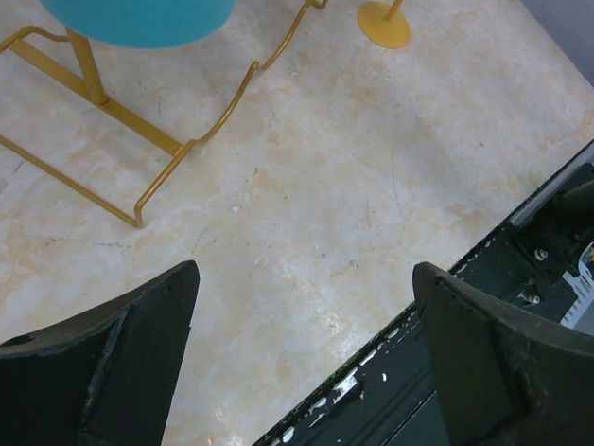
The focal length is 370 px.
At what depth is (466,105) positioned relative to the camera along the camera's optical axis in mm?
463

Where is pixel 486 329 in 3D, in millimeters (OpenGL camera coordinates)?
(46, -26, -87)

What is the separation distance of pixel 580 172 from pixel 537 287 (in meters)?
0.193

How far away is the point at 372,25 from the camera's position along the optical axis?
459 millimetres

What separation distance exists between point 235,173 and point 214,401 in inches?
7.51

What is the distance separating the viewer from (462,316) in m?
0.101

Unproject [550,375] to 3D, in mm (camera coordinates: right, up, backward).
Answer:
(46, -27, -65)

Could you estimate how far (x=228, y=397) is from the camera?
28.1 cm

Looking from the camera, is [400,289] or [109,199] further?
[400,289]

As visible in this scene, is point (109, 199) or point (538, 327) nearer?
point (538, 327)

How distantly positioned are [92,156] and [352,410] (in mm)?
302

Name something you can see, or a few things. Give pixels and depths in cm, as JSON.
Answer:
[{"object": "table", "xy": [308, 186], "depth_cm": 36.0}]

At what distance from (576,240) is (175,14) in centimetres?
47.0

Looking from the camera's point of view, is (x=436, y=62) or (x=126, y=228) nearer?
(x=126, y=228)

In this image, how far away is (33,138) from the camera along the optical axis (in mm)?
301

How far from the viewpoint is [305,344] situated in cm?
31.0

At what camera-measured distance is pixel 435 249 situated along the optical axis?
0.379 metres

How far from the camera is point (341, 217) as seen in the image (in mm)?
359
